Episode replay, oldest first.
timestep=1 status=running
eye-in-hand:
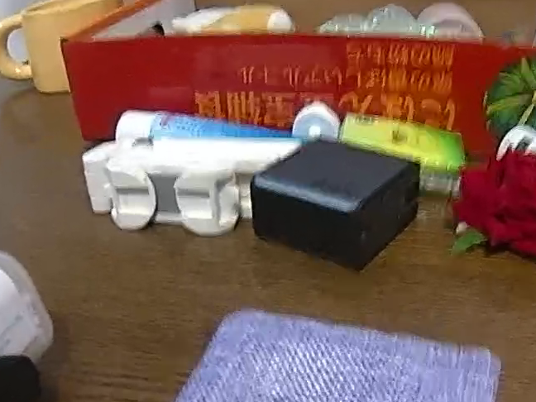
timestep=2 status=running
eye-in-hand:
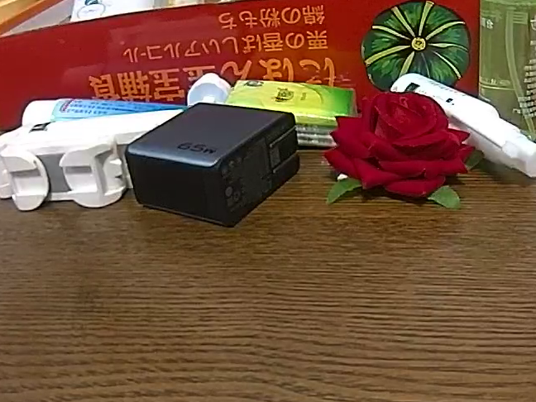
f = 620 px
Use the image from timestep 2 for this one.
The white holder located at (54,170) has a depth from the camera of 27.8 centimetres.
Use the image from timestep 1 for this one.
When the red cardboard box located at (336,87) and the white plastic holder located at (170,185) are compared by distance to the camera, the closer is the white plastic holder.
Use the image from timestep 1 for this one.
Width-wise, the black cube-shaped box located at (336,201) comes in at 7.4 centimetres.
